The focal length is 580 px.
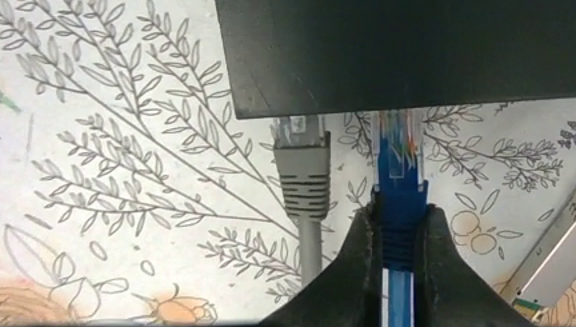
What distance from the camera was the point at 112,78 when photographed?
0.533ft

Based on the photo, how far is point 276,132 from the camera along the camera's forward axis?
0.483 ft

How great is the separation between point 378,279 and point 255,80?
0.174 ft

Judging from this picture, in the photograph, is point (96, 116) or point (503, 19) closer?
point (503, 19)

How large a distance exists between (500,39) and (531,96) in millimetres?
15

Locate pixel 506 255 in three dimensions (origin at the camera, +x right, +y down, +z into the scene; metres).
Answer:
(0.071, 0.030, 0.178)

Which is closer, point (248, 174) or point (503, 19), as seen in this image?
point (503, 19)

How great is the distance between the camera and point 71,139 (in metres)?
0.174

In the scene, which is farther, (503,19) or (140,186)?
(140,186)

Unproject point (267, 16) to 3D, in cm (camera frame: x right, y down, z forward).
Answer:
(-0.4, -3.0, 11.9)

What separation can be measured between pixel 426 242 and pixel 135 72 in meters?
0.091

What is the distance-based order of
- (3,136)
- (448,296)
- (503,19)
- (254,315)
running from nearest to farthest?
(448,296) < (503,19) < (3,136) < (254,315)

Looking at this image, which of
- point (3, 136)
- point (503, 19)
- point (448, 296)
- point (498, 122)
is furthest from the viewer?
point (3, 136)

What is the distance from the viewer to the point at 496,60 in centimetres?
11.6

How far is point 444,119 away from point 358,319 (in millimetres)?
93

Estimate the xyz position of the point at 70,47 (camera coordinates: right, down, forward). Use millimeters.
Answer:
(-54, -30, 159)

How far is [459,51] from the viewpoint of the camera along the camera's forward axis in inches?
4.57

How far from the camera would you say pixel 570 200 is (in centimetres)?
16.4

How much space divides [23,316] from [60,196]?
5.4cm

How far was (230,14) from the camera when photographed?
0.395 ft

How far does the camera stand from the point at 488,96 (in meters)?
0.120

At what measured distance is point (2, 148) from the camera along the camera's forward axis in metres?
0.178

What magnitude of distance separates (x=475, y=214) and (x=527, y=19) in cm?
7.6
